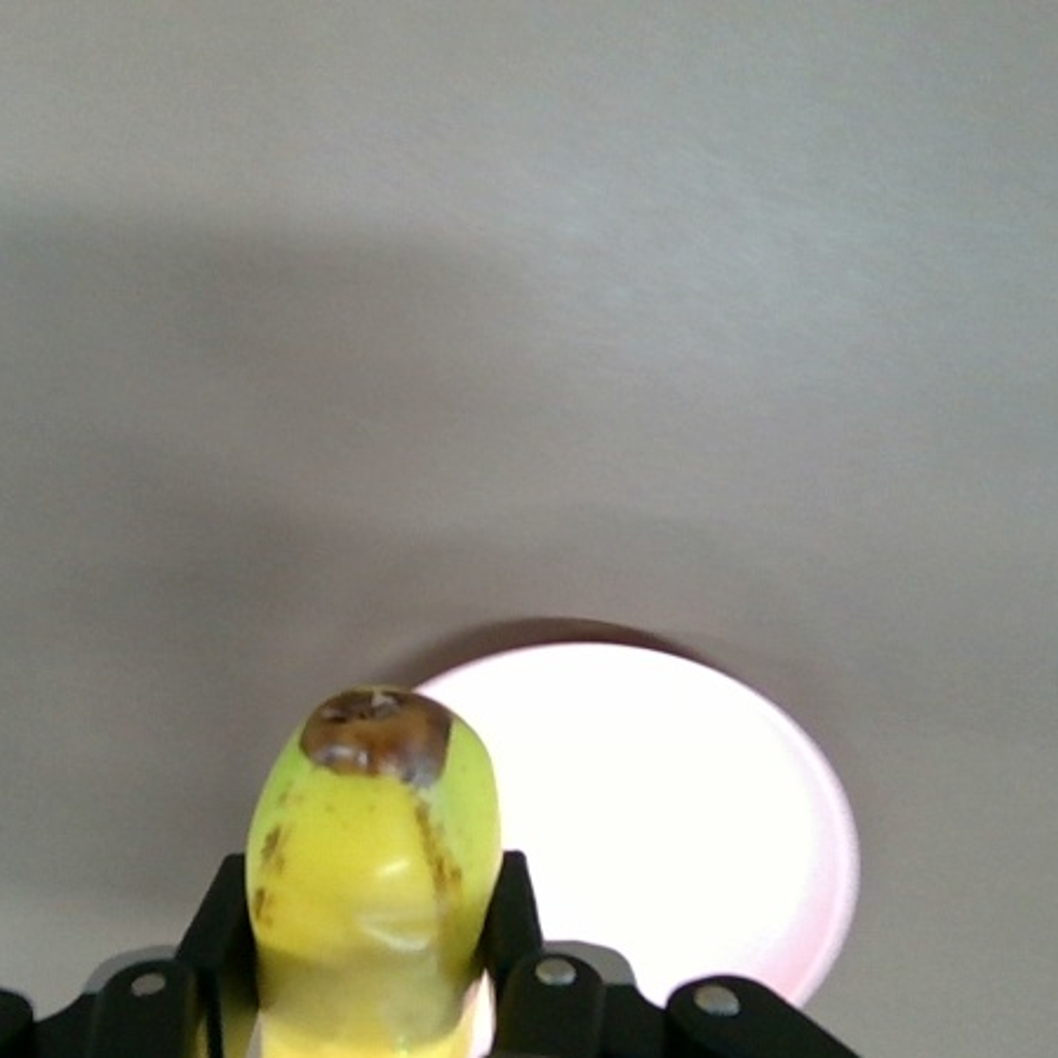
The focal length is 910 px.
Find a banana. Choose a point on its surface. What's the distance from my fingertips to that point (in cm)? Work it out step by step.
Where the fingertips would meet: pixel (373, 899), depth ≈ 16.4 cm
Banana: pixel (372, 847), depth ≈ 12.4 cm
Ahead = object depth - fingertip depth = 12.4 - 16.4 = -4.0 cm
Right of the fingertips ≈ 0.2 cm
Down from the fingertips ≈ -2.2 cm
Distance = √(ahead² + right² + down²) = √((-4.0)² + 0.2² + (-2.2)²) = 4.6 cm
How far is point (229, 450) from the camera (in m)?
0.31
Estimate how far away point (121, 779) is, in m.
0.35
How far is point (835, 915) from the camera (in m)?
0.33
